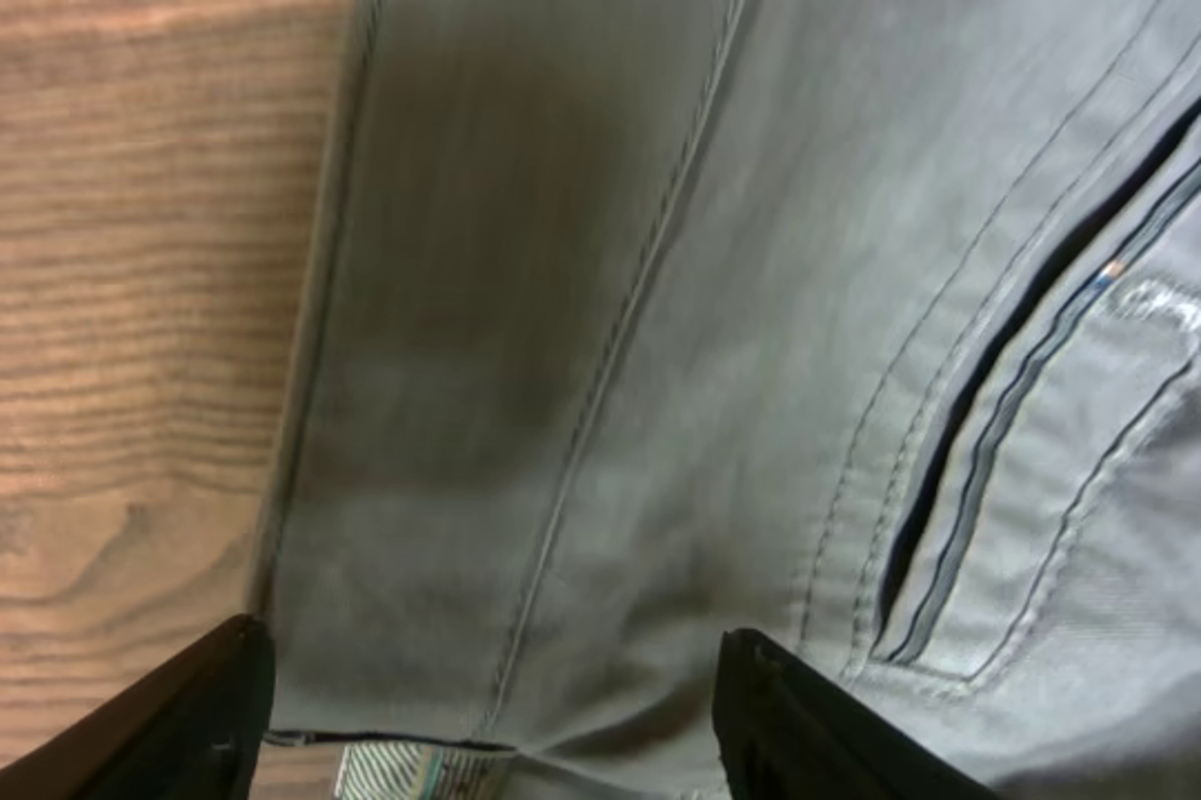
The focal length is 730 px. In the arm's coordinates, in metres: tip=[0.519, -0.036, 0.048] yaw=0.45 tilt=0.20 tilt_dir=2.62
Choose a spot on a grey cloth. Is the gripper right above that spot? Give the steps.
Grey cloth: pixel (726, 230)
Going straight down, the gripper lands at: (522, 501)
Offset right in the image ≈ 0.034 m
Offset up in the image ≈ 0.052 m
Image right, in the arm's axes = (cos(yaw), sin(yaw)) = (cos(0.45), sin(0.45)) = (0.900, 0.435)
Image up, in the arm's axes = (-sin(yaw), cos(yaw)) = (-0.435, 0.900)
Move = offset right * image right + offset up * image up = 0.034 * (0.900, 0.435) + 0.052 * (-0.435, 0.900) = (0.008, 0.062) m
New position = tip + move = (0.519, -0.036) + (0.008, 0.062) = (0.527, 0.026) m
Length of the move = sqrt(0.008^2 + 0.062^2) = 0.063 m
Lined up (within 0.02 m)? 0.063 >= 0.02, so no
